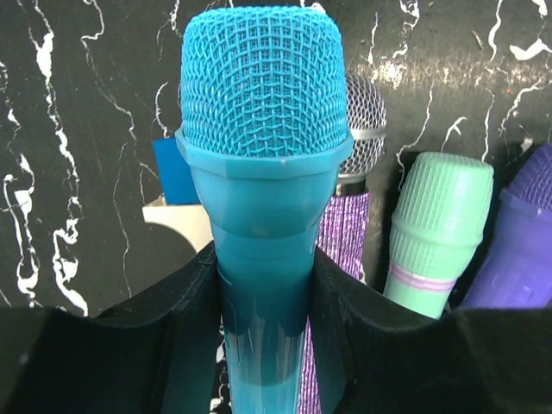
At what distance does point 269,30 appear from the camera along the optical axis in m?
0.073

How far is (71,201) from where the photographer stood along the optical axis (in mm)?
251

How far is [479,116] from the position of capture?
0.605ft

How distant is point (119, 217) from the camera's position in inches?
9.72

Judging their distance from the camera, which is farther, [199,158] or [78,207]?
[78,207]

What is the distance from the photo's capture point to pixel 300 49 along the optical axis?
7.5 cm

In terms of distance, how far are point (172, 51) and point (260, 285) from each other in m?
0.167

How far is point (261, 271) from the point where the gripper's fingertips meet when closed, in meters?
0.049

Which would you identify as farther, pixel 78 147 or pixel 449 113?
pixel 78 147

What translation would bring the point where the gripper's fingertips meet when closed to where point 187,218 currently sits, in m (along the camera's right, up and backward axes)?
(-0.046, 0.013, -0.049)

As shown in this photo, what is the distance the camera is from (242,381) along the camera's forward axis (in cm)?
12.9

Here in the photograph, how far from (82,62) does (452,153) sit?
23.7 cm

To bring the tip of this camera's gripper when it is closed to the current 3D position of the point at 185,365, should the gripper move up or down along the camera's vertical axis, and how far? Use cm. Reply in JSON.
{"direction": "down", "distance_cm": 1.7}

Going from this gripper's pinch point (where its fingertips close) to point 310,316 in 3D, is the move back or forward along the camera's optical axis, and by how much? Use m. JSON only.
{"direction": "back", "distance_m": 0.025}

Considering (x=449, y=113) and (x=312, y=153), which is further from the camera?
(x=449, y=113)

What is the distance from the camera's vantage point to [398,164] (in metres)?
0.200

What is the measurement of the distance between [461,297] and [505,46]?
0.148 metres

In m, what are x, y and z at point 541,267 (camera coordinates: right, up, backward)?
(0.134, -0.029, -0.164)

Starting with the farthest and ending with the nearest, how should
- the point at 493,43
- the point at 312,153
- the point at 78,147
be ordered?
the point at 78,147, the point at 493,43, the point at 312,153

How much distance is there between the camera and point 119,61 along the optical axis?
0.213 m

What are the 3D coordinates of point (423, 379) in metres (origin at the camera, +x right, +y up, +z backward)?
(0.021, -0.023, -0.045)

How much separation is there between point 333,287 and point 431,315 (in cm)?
12.8

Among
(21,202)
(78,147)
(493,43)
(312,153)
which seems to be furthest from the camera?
(21,202)

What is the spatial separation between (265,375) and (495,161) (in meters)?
0.170

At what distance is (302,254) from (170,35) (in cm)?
17.1

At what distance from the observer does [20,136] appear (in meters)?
0.243

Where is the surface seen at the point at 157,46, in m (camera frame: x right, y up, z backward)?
(-0.069, 0.101, -0.206)
